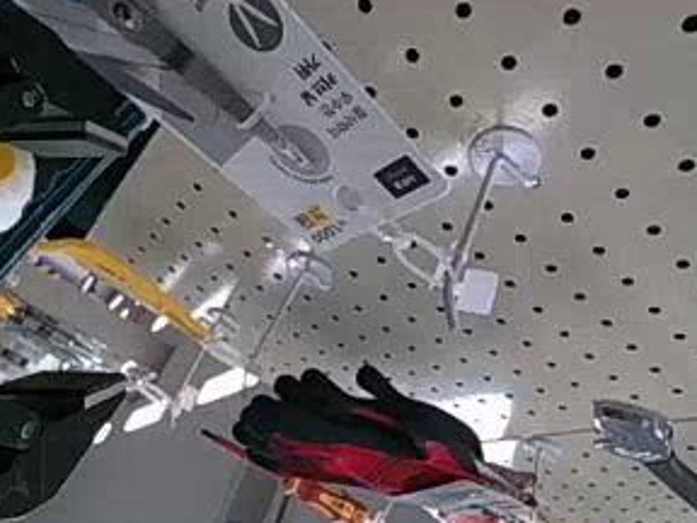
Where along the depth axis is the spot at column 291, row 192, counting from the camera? 19.3 cm
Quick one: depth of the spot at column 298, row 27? 14.3 cm
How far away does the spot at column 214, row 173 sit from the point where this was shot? 33.2 cm
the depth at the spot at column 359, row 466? 35.2 cm
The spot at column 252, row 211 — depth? 34.9 cm
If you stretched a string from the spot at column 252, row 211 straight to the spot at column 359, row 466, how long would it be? 18.5 cm
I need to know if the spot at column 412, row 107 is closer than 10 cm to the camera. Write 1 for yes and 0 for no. 0
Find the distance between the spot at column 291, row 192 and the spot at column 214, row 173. 15.6 cm
